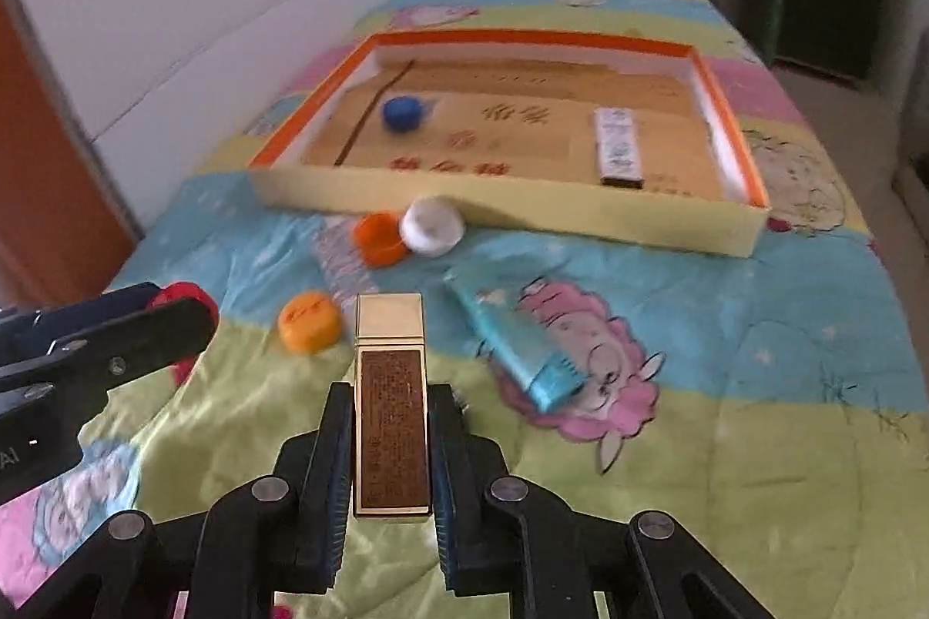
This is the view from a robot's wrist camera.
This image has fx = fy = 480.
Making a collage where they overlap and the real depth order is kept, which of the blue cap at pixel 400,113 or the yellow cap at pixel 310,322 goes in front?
the yellow cap
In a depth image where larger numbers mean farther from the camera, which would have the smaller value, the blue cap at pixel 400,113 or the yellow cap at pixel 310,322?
the yellow cap
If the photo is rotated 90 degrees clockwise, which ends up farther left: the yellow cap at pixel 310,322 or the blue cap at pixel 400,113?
the yellow cap
